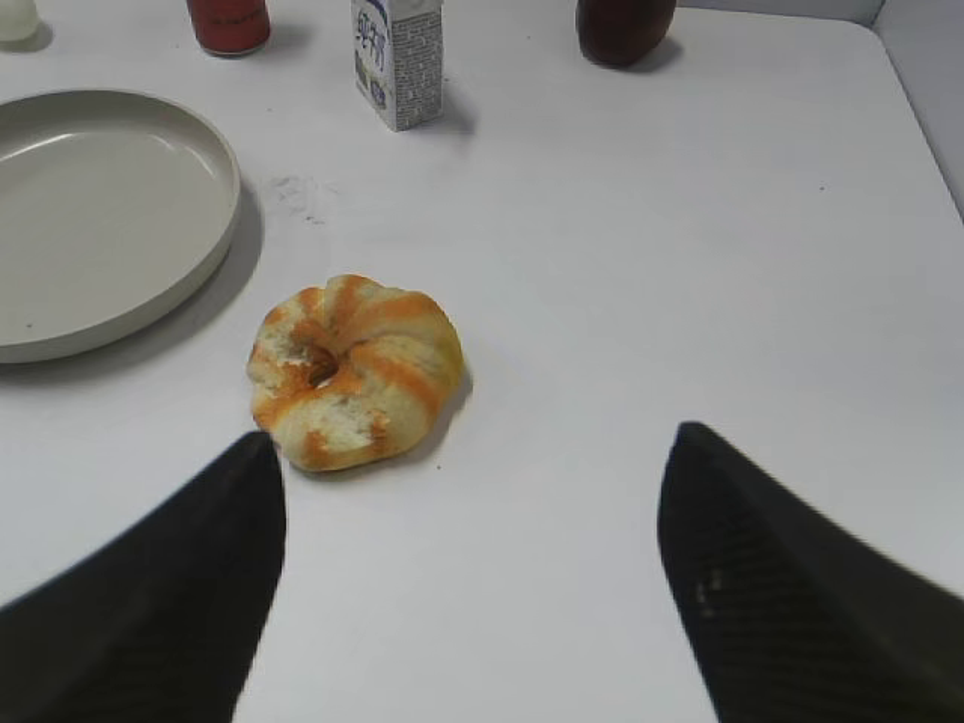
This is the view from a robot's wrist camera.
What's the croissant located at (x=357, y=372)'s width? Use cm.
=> Approximately 10.4 centimetres
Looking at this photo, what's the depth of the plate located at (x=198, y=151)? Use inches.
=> Approximately 18.5 inches
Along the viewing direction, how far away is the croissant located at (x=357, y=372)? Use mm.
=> Approximately 336 millimetres
